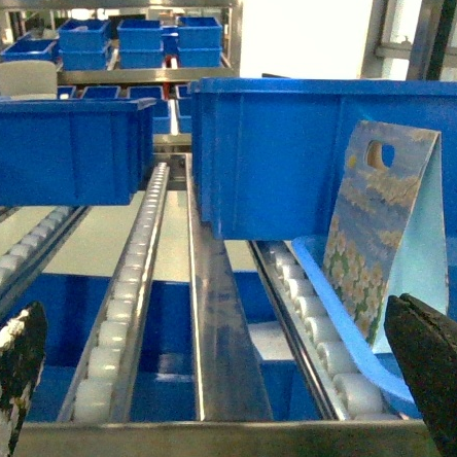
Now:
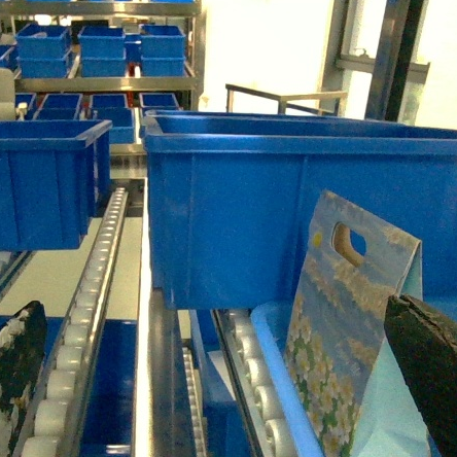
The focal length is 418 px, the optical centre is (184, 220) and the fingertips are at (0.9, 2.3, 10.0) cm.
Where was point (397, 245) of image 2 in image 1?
[420, 141]
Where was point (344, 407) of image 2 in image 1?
[373, 289]
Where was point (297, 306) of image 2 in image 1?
[334, 226]
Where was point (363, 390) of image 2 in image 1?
[390, 267]
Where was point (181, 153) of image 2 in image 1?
[231, 93]
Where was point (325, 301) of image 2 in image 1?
[359, 210]
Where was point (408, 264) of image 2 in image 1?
[428, 152]
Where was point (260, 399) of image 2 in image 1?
[300, 306]
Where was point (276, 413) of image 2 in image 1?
[314, 312]
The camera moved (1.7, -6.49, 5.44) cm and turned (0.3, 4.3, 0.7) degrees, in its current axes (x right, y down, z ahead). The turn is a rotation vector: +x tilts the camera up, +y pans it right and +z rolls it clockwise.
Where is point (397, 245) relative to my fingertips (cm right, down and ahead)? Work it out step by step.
Same point in image 1: (420, 141)
Lens distortion: small
With the camera's turn undone = (420, 141) rotated by (-0.3, -4.3, -0.7) degrees = (379, 144)
Shift in y = 144 - 245 = -101 px
Pixels from centre = 144 - 220 = -76 px
Depth = (focal length × move down - pixels from centre × move ahead) / shift = (418 × (-6.49) - (-76) × 5.44) / (-101) = (-2712.82 - (-413.44)) / (-101) = -2299.38 / (-101) = 22.8 cm
Right of the camera = (x - centre x) × depth / focal length = (397 - 184) × 22.8 / 418 = 11.6 cm
Down from the camera = (y - centre y) × depth / focal length = (245 - 220) × 22.8 / 418 = 1.4 cm
Offset = (right, down, depth) - fingertips = (11.6, 1.4, 22.8) - (0.9, 2.3, 10.0) = (10.7, -0.9, 12.8) cm
Would the fingertips close on that exact spot? no
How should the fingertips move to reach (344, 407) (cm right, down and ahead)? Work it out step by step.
Same point in image 1: (373, 289)
Lens distortion: small
With the camera's turn undone = (373, 289) rotated by (-0.3, -4.3, -0.7) degrees = (337, 287)
Shift in y = 287 - 407 = -120 px
Pixels from centre = 287 - 220 = 67 px
Depth = (focal length × move down - pixels from centre × move ahead) / shift = (418 × (-6.49) - 67 × 5.44) / (-120) = (-2712.82 - 364.48) / (-120) = -3077.3 / (-120) = 25.6 cm
Right of the camera ≈ 9.9 cm
Down from the camera ≈ 11.6 cm
Offset = (right, down, depth) - fingertips = (9.9, 11.6, 25.6) - (0.9, 2.3, 10.0) = (9.0, 9.3, 15.6) cm
Would the fingertips close on that exact spot? no
